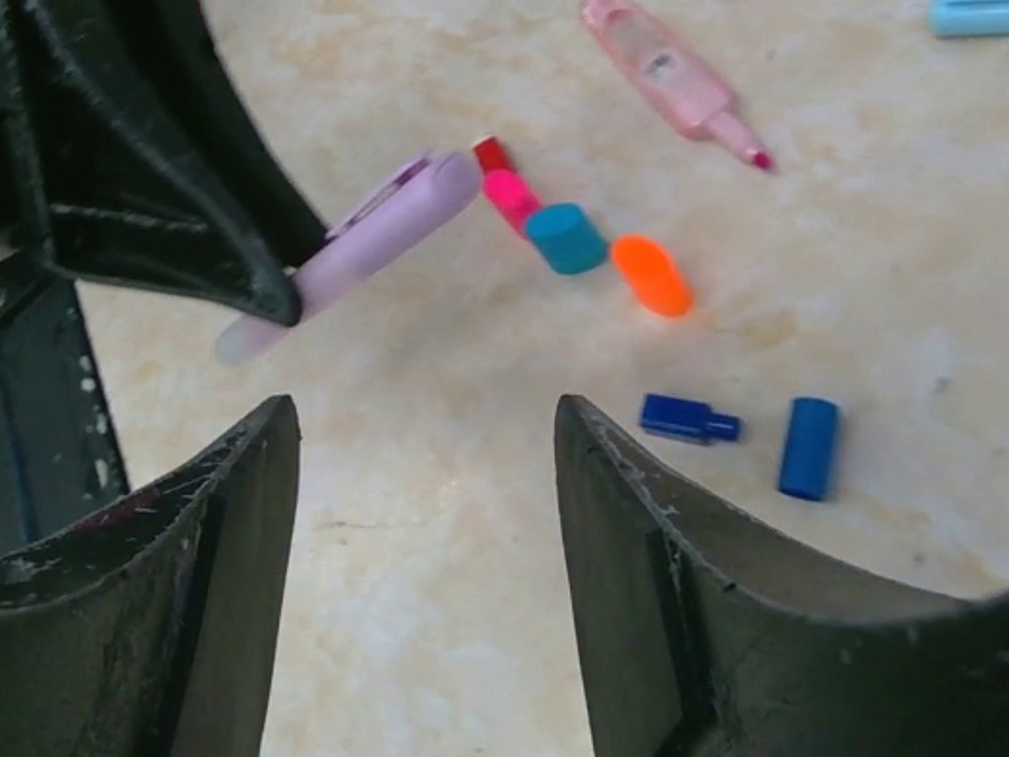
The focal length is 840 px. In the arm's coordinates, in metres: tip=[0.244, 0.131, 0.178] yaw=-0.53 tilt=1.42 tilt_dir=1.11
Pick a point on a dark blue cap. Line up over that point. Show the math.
Dark blue cap: at (815, 415)
Spot straight below the gripper: (659, 590)
Offset right in the image ~ 0.060 m
Offset up in the image ~ 0.046 m
Image right, in the arm's axes = (cos(yaw), sin(yaw)) = (cos(-0.53), sin(-0.53)) = (0.863, -0.506)
Image up, in the arm's axes = (-sin(yaw), cos(yaw)) = (0.506, 0.863)
Move = offset right * image right + offset up * image up = 0.060 * (0.863, -0.506) + 0.046 * (0.506, 0.863) = (0.075, 0.009) m
Goal = tip + move = (0.244, 0.131) + (0.075, 0.009) = (0.319, 0.140) m
Length of the move = sqrt(0.075**2 + 0.009**2) = 0.076 m
Lined up already (within 0.02 m)? 0.076 >= 0.02, so no
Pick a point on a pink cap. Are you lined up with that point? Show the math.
Pink cap: at (509, 193)
Spot straight below the gripper: (659, 590)
Offset right in the image ~ -0.035 m
Offset up in the image ~ 0.156 m
Image right, in the arm's axes = (cos(yaw), sin(yaw)) = (cos(-0.53), sin(-0.53)) = (0.863, -0.506)
Image up, in the arm's axes = (-sin(yaw), cos(yaw)) = (0.506, 0.863)
Move = offset right * image right + offset up * image up = -0.035 * (0.863, -0.506) + 0.156 * (0.506, 0.863) = (0.049, 0.152) m
Goal = tip + move = (0.244, 0.131) + (0.049, 0.152) = (0.293, 0.283) m
Length of the move = sqrt(0.049**2 + 0.152**2) = 0.160 m
Lined up (within 0.02 m)? 0.160 >= 0.02, so no
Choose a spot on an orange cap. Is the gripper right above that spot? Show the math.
Orange cap: at (646, 264)
Spot straight below the gripper: (659, 590)
Offset right in the image ~ 0.017 m
Offset up in the image ~ 0.106 m
Image right, in the arm's axes = (cos(yaw), sin(yaw)) = (cos(-0.53), sin(-0.53)) = (0.863, -0.506)
Image up, in the arm's axes = (-sin(yaw), cos(yaw)) = (0.506, 0.863)
Move = offset right * image right + offset up * image up = 0.017 * (0.863, -0.506) + 0.106 * (0.506, 0.863) = (0.068, 0.083) m
Goal = tip + move = (0.244, 0.131) + (0.068, 0.083) = (0.312, 0.214) m
Length of the move = sqrt(0.068**2 + 0.083**2) = 0.107 m
Lined up (within 0.02 m)? 0.107 >= 0.02, so no
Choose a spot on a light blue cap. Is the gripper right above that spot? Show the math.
Light blue cap: at (992, 0)
Spot straight below the gripper: (659, 590)
Offset right in the image ~ 0.152 m
Offset up in the image ~ 0.184 m
Image right, in the arm's axes = (cos(yaw), sin(yaw)) = (cos(-0.53), sin(-0.53)) = (0.863, -0.506)
Image up, in the arm's axes = (-sin(yaw), cos(yaw)) = (0.506, 0.863)
Move = offset right * image right + offset up * image up = 0.152 * (0.863, -0.506) + 0.184 * (0.506, 0.863) = (0.224, 0.082) m
Goal = tip + move = (0.244, 0.131) + (0.224, 0.082) = (0.468, 0.213) m
Length of the move = sqrt(0.224**2 + 0.082**2) = 0.239 m
Lined up (within 0.02 m)? 0.239 >= 0.02, so no
